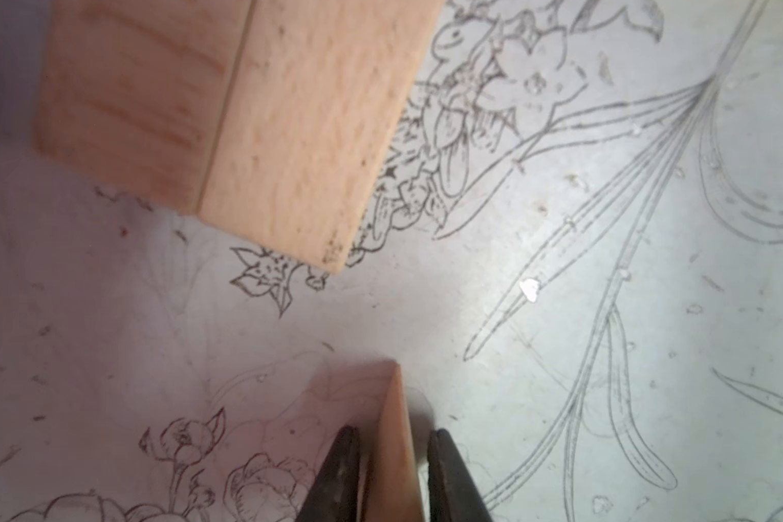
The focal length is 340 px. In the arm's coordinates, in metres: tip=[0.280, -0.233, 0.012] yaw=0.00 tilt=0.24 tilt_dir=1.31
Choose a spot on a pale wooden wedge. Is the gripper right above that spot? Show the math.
Pale wooden wedge: pixel (392, 483)
Where the gripper would land: (395, 449)
Gap right in the image ≈ -0.002 m
Gap up in the image ≈ 0.006 m (as if seen from straight overhead; perspective puts the point's pixel below the landing spot)
Image right, in the arm's axes = (cos(yaw), sin(yaw)) = (cos(0.00), sin(0.00)) = (1.000, 0.000)
Image up, in the arm's axes = (-sin(yaw), cos(yaw)) = (0.000, 1.000)
Move = gap right × image right + gap up × image up = -0.002 × (1.000, 0.000) + 0.006 × (0.000, 1.000) = (-0.002, 0.006) m
New position = tip + move = (0.280, -0.233) + (-0.002, 0.006) = (0.278, -0.227) m
Length of the move = √((-0.002)² + 0.006²) = 0.006 m
Lined up (within 0.02 m)? 0.006 < 0.02, so yes
